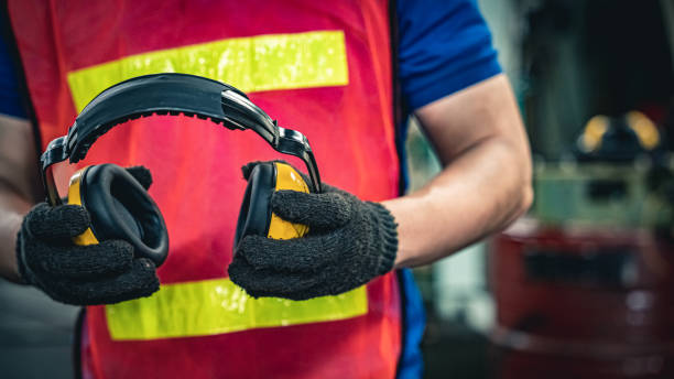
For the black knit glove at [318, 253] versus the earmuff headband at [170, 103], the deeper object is the black knit glove.
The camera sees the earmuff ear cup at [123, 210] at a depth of 0.65 m.
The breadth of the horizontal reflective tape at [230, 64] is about 0.04 m.
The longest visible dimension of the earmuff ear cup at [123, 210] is 0.10 m.
